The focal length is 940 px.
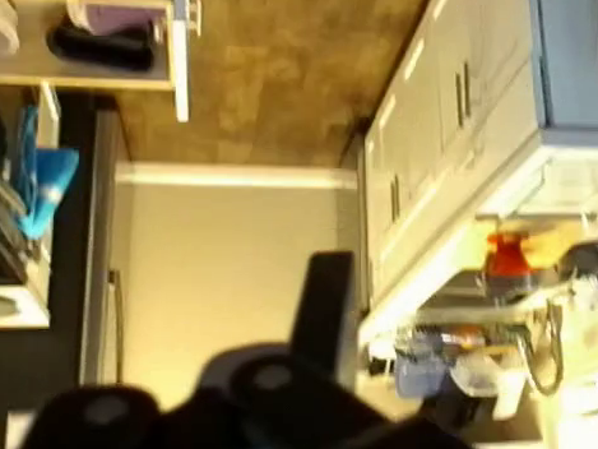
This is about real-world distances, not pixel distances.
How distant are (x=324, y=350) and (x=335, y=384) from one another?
0.011 meters

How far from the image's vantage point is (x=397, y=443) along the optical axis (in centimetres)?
9.6

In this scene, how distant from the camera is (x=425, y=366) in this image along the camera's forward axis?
349.2 cm

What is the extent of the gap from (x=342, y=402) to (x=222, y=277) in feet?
13.717

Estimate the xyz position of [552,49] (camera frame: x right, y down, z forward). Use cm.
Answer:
(52.8, -36.6, 189.0)

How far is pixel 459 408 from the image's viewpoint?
3702 millimetres

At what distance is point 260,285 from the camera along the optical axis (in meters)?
4.282

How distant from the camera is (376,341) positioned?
11.915 feet

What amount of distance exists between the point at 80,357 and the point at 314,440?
3579 mm

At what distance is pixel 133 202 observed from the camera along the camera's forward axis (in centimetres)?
433.2

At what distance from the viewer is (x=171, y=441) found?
0.115 m

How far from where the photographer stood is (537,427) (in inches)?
141.57

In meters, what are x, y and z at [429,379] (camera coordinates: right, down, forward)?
(0.494, 0.586, 3.516)

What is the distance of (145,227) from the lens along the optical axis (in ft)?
14.140

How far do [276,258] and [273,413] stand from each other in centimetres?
422.1

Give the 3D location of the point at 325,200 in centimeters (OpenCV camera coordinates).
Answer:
(13.4, -11.2, 444.7)
